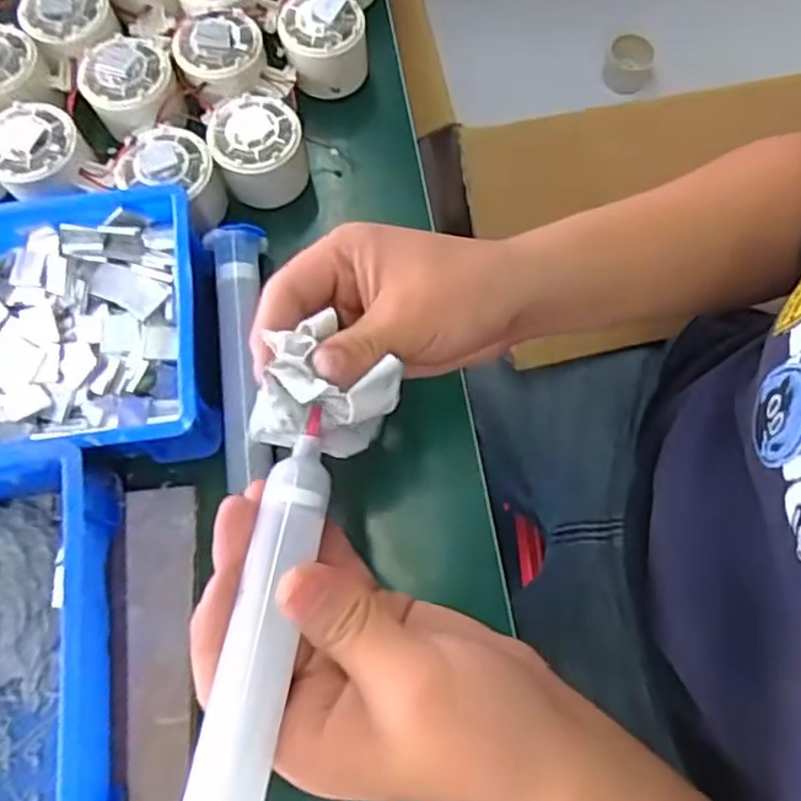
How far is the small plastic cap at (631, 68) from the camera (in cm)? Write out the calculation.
Edges: (628, 33), (628, 96)
Real size ≈ 7.8 cm
Apparent size = 96 - 33 = 63 px
Focal length ≈ 710 px
Distance from the camera = focal length · real size / apparent size = 710 · 7.8 / 63 = 87.9 cm
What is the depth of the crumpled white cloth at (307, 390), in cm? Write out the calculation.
Edges: (321, 311), (292, 448)
Real size ≈ 5.9 cm
Apparent size = √((321 - 292)² + (448 - 311)²) = 140 px
Distance from the camera = focal length · real size / apparent size = 710 · 5.9 / 140 = 29.9 cm
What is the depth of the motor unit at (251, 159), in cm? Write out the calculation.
Edges: (258, 94), (258, 210)
Real size ≈ 7.4 cm
Apparent size = 210 - 94 = 116 px
Distance from the camera = focal length · real size / apparent size = 710 · 7.4 / 116 = 45.3 cm
